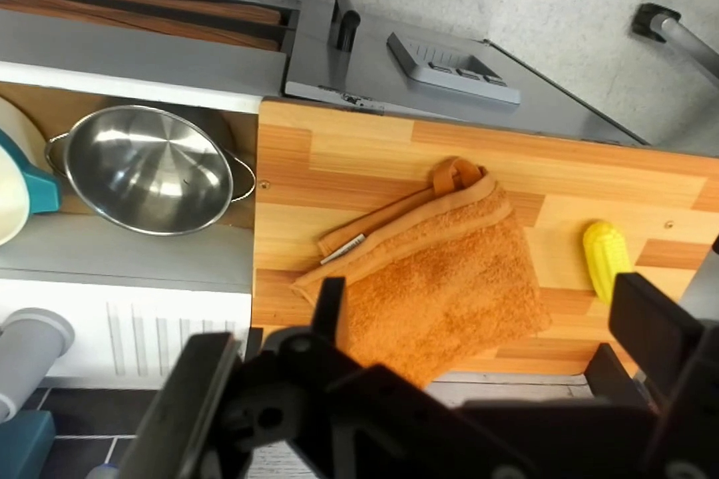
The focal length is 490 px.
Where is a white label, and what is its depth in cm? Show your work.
Position in the image: (343, 249)
Edges: (322, 264), (365, 235)
Size in the image = √((365 − 322)² + (264 − 235)²) = 52 px
Real size ≈ 4.1 cm
Distance from the camera = focal length × real size ÷ size in the image = 490 × 4.1 ÷ 52 = 38.6 cm
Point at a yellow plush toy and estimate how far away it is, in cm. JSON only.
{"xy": [604, 255], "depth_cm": 40.7}
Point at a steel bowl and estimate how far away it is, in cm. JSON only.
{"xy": [148, 169], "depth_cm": 41.7}
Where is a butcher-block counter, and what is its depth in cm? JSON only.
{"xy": [374, 150], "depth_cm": 35.0}
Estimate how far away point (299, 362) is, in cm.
10.7
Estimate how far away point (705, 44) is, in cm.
96.8
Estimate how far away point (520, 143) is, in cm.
36.4
